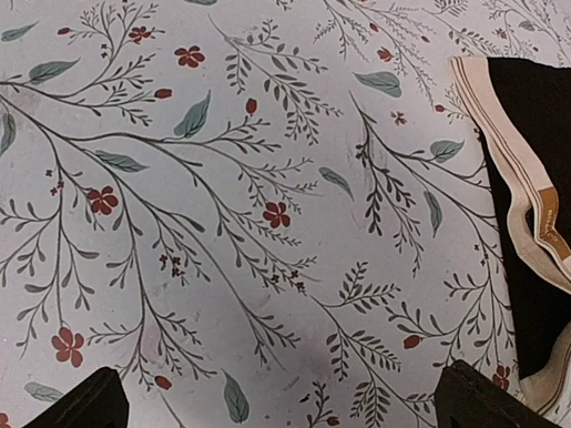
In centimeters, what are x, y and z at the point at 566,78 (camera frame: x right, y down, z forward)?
(28.3, -13.2, 29.0)

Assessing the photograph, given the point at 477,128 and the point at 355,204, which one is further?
the point at 477,128

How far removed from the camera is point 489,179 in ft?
0.77

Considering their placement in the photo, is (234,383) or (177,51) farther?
(177,51)

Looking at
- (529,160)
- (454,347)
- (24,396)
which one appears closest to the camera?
(24,396)

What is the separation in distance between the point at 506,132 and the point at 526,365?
6.37 inches

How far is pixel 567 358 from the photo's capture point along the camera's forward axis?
0.18 m

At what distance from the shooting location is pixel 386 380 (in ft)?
0.61

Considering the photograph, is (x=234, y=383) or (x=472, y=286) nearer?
(x=234, y=383)

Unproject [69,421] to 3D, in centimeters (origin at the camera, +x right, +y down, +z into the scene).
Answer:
(-4.8, 4.8, 6.7)

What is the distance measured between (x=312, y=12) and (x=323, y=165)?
113 millimetres

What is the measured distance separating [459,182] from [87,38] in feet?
0.82

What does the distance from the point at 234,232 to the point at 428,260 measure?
111 mm

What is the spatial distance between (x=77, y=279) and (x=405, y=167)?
190 millimetres

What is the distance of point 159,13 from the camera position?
203 mm

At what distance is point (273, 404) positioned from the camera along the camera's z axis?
169 mm

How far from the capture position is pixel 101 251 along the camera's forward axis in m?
0.17

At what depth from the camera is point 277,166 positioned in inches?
7.77

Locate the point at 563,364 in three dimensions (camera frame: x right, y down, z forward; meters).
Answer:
(0.175, 0.096, 0.181)

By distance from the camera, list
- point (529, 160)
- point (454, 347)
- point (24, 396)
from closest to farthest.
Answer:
point (24, 396), point (454, 347), point (529, 160)

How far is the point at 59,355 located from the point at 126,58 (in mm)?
163

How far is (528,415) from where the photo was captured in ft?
0.20

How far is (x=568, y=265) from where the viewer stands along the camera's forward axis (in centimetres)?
20.2
